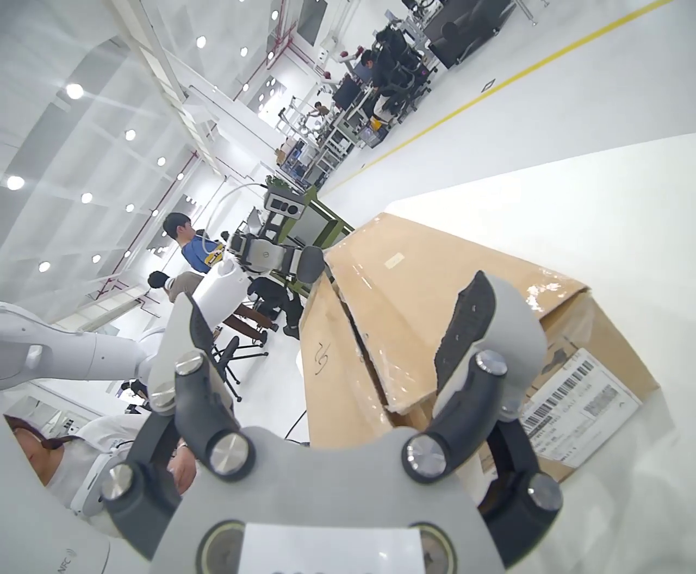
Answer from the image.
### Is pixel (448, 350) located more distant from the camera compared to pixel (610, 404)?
no

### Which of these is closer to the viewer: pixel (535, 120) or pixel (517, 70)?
pixel (535, 120)

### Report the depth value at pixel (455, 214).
53.9cm

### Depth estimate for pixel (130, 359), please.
50.3cm

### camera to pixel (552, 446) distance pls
17.8cm

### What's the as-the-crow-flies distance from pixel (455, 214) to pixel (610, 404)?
43.6cm

